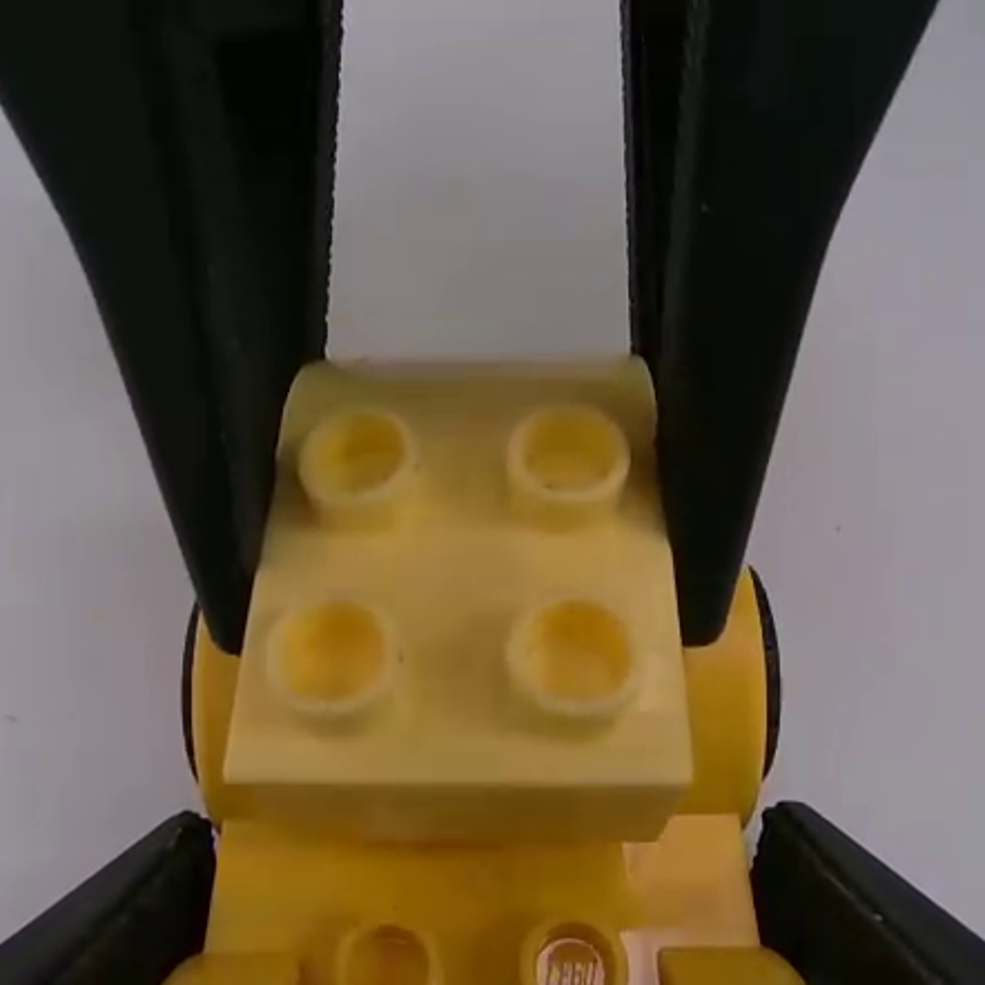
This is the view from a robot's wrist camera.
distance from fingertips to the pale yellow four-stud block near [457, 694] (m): 0.038
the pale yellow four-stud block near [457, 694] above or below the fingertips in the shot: above
